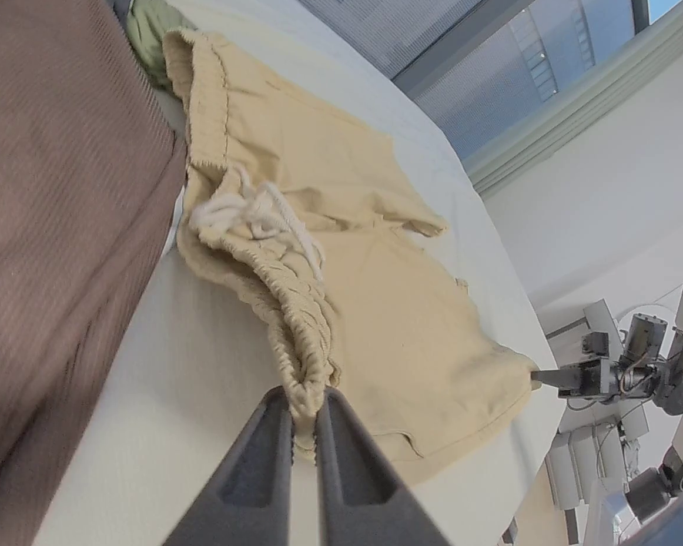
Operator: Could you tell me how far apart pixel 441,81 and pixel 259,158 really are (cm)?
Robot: 156.7 centimetres
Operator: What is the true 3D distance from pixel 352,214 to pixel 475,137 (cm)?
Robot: 190.9 centimetres
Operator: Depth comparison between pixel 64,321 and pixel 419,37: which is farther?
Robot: Pixel 419,37
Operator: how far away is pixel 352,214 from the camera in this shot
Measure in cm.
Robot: 27.5 centimetres
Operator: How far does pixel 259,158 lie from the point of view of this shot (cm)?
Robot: 20.9 centimetres
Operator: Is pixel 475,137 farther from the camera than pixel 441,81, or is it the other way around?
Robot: Pixel 475,137
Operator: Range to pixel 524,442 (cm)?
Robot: 47.6 centimetres
